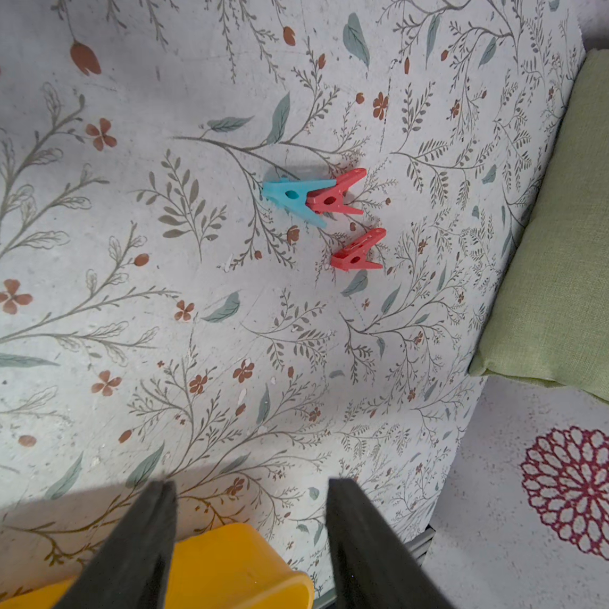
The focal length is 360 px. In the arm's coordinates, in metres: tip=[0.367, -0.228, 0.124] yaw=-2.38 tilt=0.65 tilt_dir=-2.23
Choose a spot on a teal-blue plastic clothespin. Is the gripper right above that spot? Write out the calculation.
Teal-blue plastic clothespin: pixel (286, 194)
Spot straight below the gripper: (119, 328)
Offset right in the picture ≈ 0.108 m
Offset up in the picture ≈ 0.056 m
Picture right, in the arm's axes = (cos(yaw), sin(yaw)) = (cos(-2.38), sin(-2.38)) = (-0.724, -0.690)
Picture up, in the arm's axes = (-sin(yaw), cos(yaw)) = (0.690, -0.724)
Move = offset right · picture right + offset up · picture up = 0.108 · (-0.724, -0.690) + 0.056 · (0.690, -0.724) = (-0.040, -0.115) m
Goal = tip + move = (0.367, -0.228) + (-0.040, -0.115) = (0.327, -0.343) m
Length of the move = √((-0.040)² + (-0.115)²) = 0.122 m
Lined up (within 0.02 m)? 0.122 ≥ 0.02, so no
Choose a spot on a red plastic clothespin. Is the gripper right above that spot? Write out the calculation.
Red plastic clothespin: pixel (350, 258)
Spot straight below the gripper: (119, 328)
Offset right in the picture ≈ 0.168 m
Offset up in the picture ≈ 0.008 m
Picture right, in the arm's axes = (cos(yaw), sin(yaw)) = (cos(-2.38), sin(-2.38)) = (-0.724, -0.690)
Picture up, in the arm's axes = (-sin(yaw), cos(yaw)) = (0.690, -0.724)
Move = offset right · picture right + offset up · picture up = 0.168 · (-0.724, -0.690) + 0.008 · (0.690, -0.724) = (-0.116, -0.122) m
Goal = tip + move = (0.367, -0.228) + (-0.116, -0.122) = (0.251, -0.350) m
Length of the move = √((-0.116)² + (-0.122)²) = 0.168 m
Lined up (within 0.02 m)? 0.168 ≥ 0.02, so no
